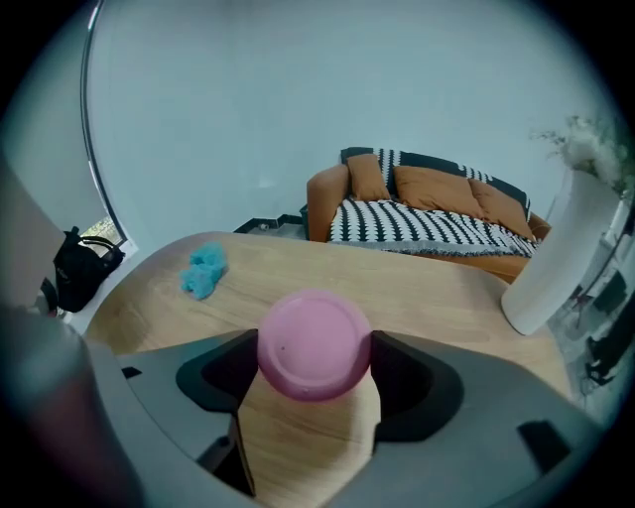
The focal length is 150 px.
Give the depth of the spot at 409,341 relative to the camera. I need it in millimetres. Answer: 64
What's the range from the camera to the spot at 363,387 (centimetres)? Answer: 11.1
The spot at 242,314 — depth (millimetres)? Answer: 181
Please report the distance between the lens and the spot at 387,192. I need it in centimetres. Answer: 67.7
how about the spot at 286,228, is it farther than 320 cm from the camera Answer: No
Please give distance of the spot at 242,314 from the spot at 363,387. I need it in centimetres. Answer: 16.5
